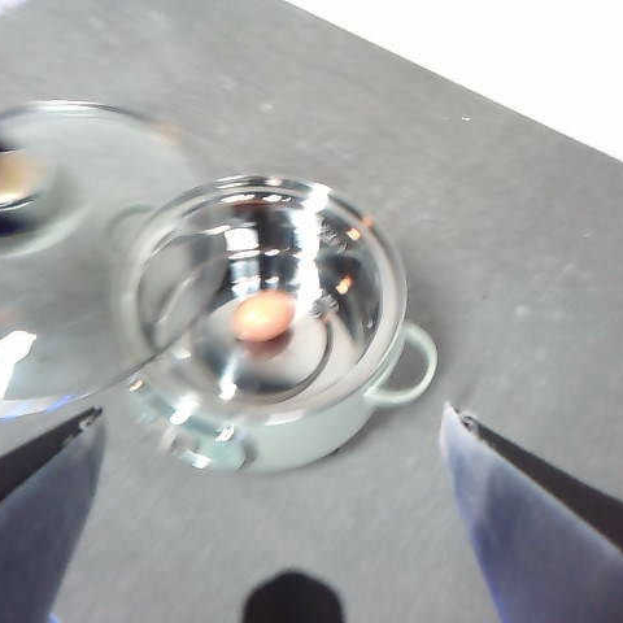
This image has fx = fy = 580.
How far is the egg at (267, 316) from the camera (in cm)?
53.2
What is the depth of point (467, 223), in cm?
67.4
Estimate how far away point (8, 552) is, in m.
0.09
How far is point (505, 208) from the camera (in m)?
0.69
